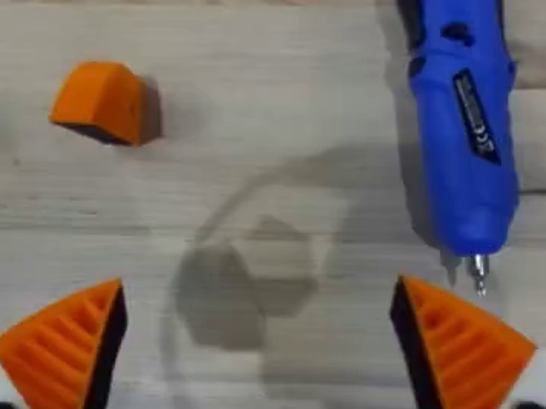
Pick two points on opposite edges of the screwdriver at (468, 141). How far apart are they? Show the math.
Physical size ≈ 4.5 cm
Edges: (421, 147), (510, 137)
Apparent size = √((510 − 421)² + (147 − 137)²) = 90 px
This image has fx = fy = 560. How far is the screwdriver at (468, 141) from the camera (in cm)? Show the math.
Distance from the camera = focal length × physical size ÷ apparent size = 560 × 4.5 ÷ 90 = 28.0 cm
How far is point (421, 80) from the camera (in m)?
0.296
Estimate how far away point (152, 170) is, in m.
0.340
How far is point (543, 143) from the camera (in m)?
0.326
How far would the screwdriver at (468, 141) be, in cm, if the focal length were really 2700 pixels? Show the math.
Distance from the camera = focal length × physical size ÷ apparent size = 2700 × 4.5 ÷ 90 = 135.0 cm
